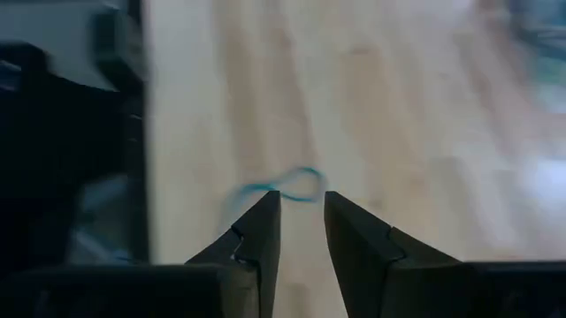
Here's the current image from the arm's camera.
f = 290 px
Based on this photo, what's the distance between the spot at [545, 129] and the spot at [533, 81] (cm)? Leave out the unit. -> 5.5
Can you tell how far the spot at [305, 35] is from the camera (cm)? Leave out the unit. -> 29.3
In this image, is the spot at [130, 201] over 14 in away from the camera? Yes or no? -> no
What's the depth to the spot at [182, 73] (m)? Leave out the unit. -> 0.267
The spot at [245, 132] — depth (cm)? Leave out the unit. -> 25.4
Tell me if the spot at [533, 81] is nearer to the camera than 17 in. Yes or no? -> yes
